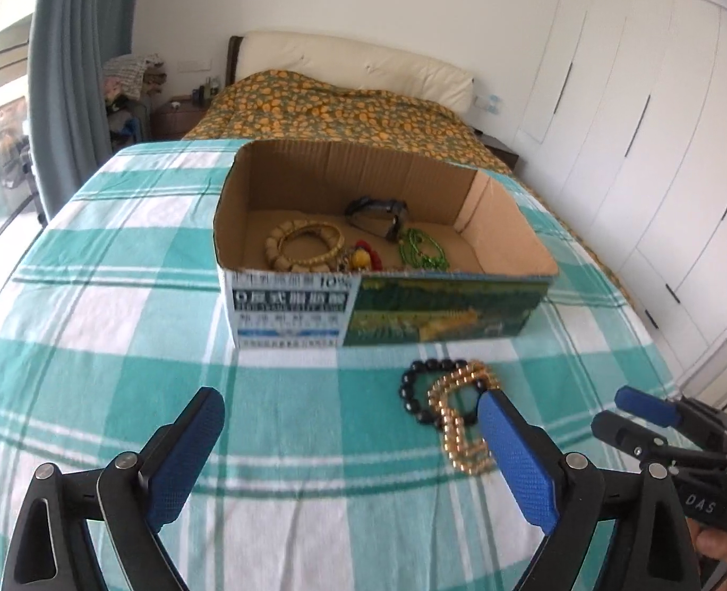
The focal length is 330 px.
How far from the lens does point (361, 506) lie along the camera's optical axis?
175mm

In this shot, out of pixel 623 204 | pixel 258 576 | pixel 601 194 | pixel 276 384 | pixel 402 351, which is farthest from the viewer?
pixel 601 194

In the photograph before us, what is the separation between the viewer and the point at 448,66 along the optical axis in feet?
6.26

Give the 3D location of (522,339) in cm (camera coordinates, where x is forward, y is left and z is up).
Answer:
(31.4, -16.7, -4.5)

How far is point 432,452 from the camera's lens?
0.21 meters

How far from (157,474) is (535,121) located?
9.938 feet

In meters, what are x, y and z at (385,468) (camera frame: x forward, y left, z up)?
(0.197, -0.016, -0.115)

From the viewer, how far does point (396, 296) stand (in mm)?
227

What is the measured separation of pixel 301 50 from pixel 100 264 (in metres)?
2.07

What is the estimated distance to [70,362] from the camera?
18.3cm

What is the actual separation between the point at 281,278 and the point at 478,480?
196mm

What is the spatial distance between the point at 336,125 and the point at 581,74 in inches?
74.93

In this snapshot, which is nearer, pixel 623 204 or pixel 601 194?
pixel 623 204

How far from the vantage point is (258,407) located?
210 mm

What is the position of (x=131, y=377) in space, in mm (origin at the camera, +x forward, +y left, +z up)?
(195, 173, -61)

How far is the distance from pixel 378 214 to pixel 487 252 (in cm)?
13.9

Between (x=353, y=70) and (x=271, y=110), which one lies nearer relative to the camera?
(x=271, y=110)

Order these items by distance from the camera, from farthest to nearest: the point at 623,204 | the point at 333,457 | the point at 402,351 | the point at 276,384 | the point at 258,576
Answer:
1. the point at 623,204
2. the point at 402,351
3. the point at 276,384
4. the point at 333,457
5. the point at 258,576

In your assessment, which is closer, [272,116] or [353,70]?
[272,116]

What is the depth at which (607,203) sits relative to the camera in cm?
165.2

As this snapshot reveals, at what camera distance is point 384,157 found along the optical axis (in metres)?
0.35

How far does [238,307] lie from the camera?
0.683ft

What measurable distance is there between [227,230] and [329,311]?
0.351 ft
